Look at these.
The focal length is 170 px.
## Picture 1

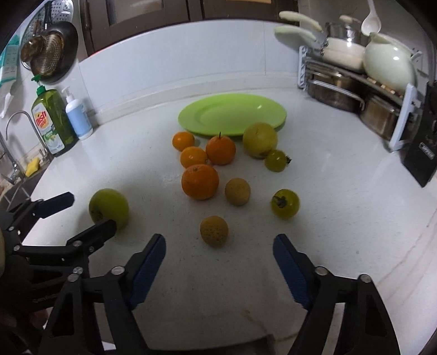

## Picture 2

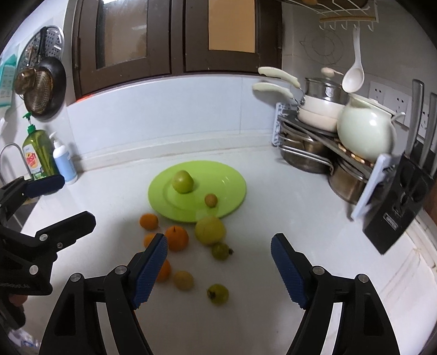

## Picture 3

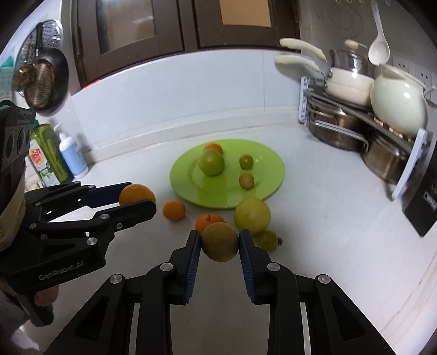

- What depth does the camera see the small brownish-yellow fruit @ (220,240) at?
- I'd estimate 4.2 in.
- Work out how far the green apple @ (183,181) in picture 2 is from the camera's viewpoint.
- That's 14.0 in.
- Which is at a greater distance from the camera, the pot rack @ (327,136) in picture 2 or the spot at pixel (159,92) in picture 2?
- The farther one is the spot at pixel (159,92) in picture 2.
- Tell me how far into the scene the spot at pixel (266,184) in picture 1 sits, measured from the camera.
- It's 8.0 in away.
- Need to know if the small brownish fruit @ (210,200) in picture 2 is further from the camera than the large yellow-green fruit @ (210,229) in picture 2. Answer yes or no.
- Yes
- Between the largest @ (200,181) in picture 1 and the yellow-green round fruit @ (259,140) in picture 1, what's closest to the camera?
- Should be the largest.
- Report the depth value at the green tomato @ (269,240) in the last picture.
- Somewhere near 7.5 in.
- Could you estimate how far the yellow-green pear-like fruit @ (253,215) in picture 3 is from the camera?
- I'd estimate 7.9 in.
